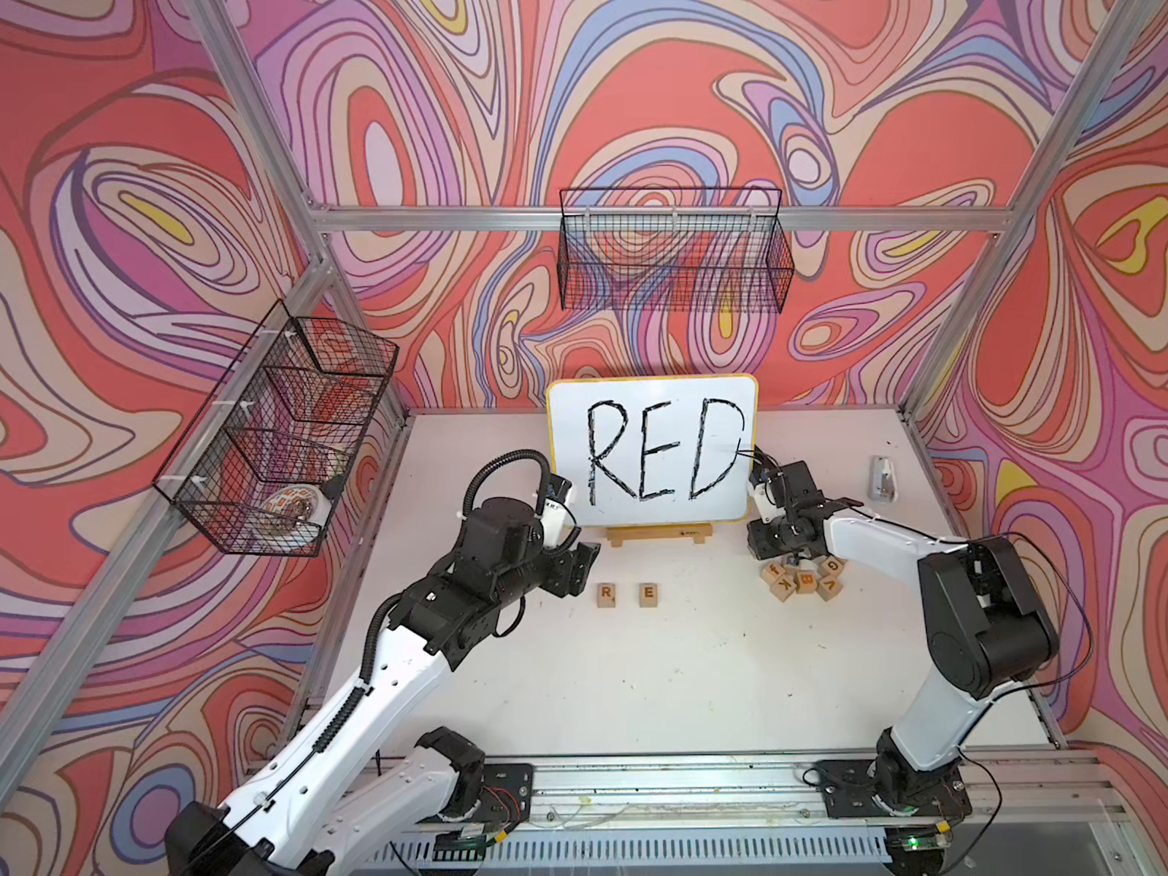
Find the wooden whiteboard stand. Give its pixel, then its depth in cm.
(616, 535), 96.7 cm
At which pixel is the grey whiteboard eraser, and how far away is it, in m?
(883, 472), 1.084 m
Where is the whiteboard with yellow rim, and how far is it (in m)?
(633, 450), 0.914 m
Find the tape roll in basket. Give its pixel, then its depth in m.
(305, 501), 0.739 m
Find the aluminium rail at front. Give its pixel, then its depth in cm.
(1000, 790), 66.6 cm
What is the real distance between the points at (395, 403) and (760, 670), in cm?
94.4
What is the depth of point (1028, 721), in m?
0.818
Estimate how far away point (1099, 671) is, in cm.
76.9
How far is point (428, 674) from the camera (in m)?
0.480
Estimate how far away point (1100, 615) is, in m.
0.761
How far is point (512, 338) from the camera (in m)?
1.125
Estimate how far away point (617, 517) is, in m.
0.954
